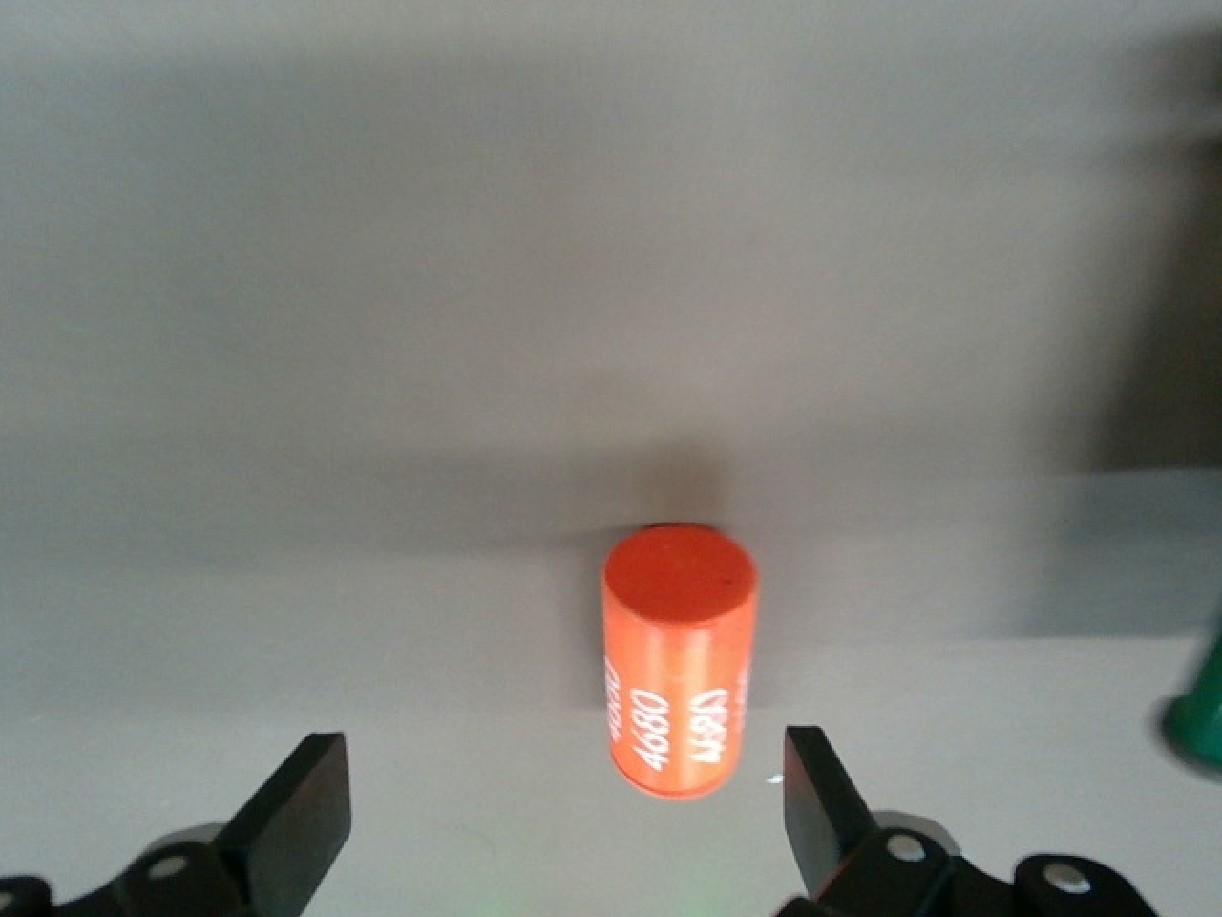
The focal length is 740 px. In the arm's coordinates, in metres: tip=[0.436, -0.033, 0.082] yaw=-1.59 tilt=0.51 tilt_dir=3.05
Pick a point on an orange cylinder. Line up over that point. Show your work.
Orange cylinder: at (680, 583)
Where the gripper would land: (593, 507)
Offset right in the image ≈ 0.027 m
Offset up in the image ≈ -0.007 m
Image right, in the arm's axes = (cos(yaw), sin(yaw)) = (cos(-1.59), sin(-1.59)) = (-0.019, -1.000)
Image up, in the arm's axes = (-sin(yaw), cos(yaw)) = (1.000, -0.019)
Move = offset right × image right + offset up × image up = 0.027 × (-0.019, -1.000) + (-0.007) × (1.000, -0.019) = (-0.008, -0.027) m
Target = tip + move = (0.436, -0.033) + (-0.008, -0.027) = (0.428, -0.060) m
Length of the move = √((-0.008)² + (-0.027)²) = 0.028 m
Already lined up (within 0.02 m)? 0.028 ≥ 0.02, so no
